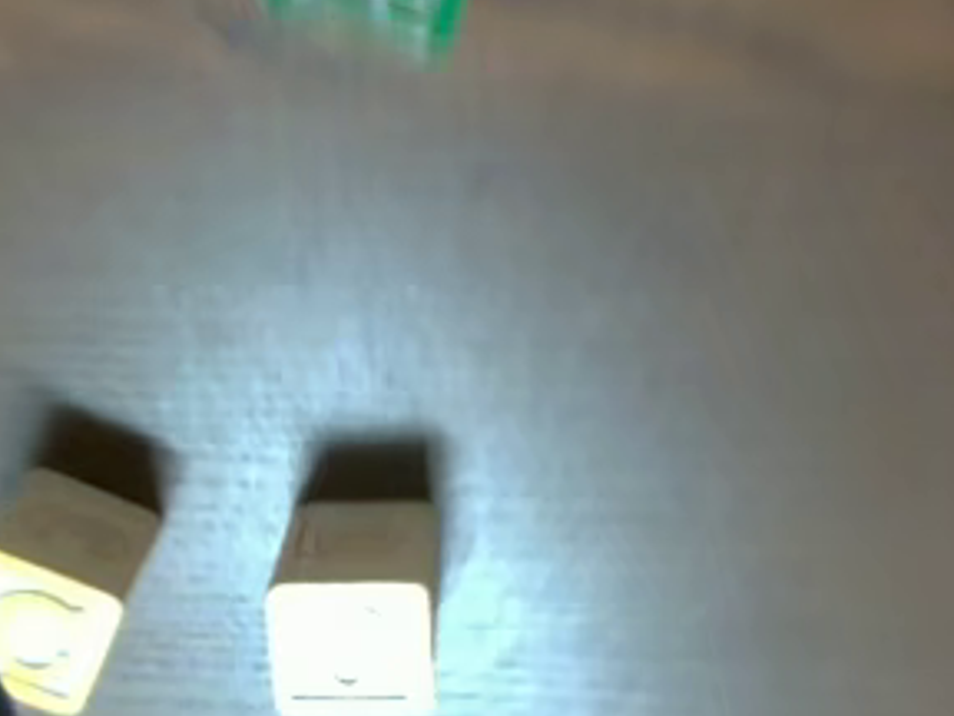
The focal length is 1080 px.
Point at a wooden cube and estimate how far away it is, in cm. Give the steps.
Location: (349, 601)
Opposite edges: (266, 609), (432, 609)
Apparent size = 432 - 266 = 166 px
Actual size: about 3.0 cm
Distance from the camera = focal length * actual size / apparent size = 1080 * 3.0 / 166 = 19.5 cm
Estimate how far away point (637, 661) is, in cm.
23.9
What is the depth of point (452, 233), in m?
0.204
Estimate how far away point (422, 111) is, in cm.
19.6
